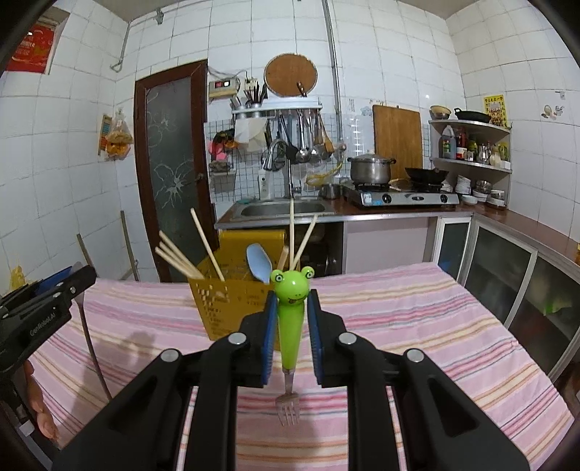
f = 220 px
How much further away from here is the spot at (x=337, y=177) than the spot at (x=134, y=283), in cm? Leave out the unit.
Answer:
102.3
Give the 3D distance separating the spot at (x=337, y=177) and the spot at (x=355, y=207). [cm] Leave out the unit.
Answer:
43.8
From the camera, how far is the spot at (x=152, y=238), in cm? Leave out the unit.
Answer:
163.2
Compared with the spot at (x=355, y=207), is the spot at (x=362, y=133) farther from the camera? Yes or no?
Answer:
Yes
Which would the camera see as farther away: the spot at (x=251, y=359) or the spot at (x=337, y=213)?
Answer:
spot at (x=337, y=213)
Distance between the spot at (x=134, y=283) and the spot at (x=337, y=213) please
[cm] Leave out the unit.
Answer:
90.2
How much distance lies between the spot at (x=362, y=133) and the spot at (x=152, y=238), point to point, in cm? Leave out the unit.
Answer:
186.5
